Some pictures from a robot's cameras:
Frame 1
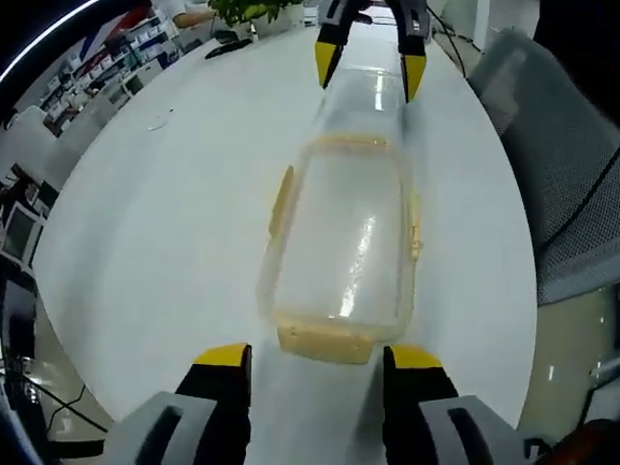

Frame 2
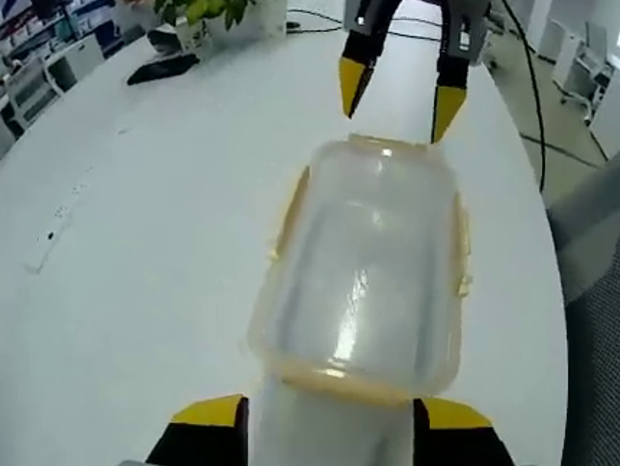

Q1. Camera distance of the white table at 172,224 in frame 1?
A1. 21.1 centimeters

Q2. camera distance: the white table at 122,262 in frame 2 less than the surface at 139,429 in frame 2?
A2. no

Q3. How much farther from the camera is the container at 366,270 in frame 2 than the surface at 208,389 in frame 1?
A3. 17.4 centimeters

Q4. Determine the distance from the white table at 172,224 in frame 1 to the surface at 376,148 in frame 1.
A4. 22.6 centimeters

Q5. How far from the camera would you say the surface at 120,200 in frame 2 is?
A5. 31.2 centimeters

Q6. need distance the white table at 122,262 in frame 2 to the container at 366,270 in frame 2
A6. 23.1 centimeters

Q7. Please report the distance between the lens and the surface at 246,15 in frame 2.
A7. 53.2 centimeters

